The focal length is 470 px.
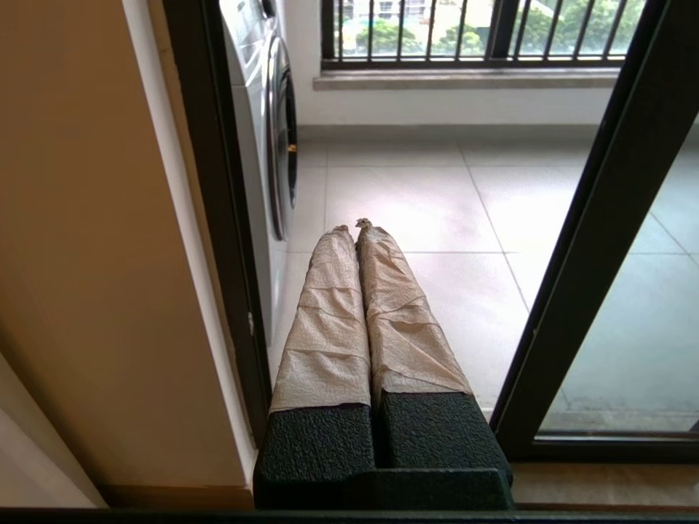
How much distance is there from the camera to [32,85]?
1.361 ft

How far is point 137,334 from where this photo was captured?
2.102 ft

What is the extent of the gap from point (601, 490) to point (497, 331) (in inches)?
19.22

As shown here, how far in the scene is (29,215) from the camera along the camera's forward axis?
0.510 meters

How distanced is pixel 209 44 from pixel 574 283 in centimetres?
58.4

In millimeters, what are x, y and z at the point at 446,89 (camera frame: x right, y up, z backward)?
(436, 781, -2208)

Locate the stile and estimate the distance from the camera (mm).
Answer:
[581, 239], 663 mm

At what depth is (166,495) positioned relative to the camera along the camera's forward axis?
965 mm

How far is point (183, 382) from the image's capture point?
715mm

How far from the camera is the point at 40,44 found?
392 mm

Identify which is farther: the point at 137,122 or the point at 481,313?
the point at 481,313

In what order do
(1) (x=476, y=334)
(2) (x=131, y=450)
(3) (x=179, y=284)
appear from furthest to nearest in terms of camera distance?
(1) (x=476, y=334), (2) (x=131, y=450), (3) (x=179, y=284)

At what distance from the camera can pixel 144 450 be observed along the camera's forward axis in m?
0.854

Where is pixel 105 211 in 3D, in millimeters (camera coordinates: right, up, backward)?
(-270, 56, -505)

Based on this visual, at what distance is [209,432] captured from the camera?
81.0 centimetres

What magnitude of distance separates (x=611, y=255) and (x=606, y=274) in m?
0.037

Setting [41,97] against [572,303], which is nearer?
[41,97]

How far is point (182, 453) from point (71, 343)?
325 mm
